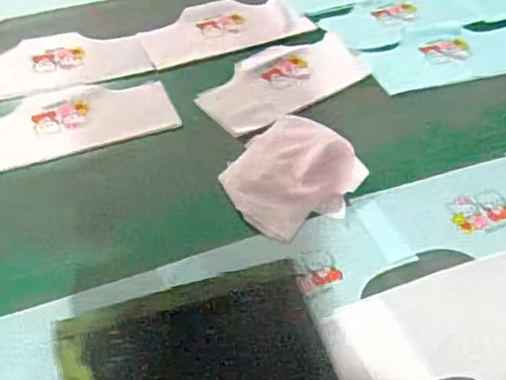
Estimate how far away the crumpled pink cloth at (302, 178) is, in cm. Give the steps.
Opposite edges: (243, 220), (351, 143)
Real size ≈ 16.8 cm
Size in pixels = √((351 − 243)² + (220 − 143)²) = 133 px
Focal length ≈ 600 px
Distance from the camera = focal length × real size / size in pixels = 600 × 16.8 / 133 = 75.8 cm
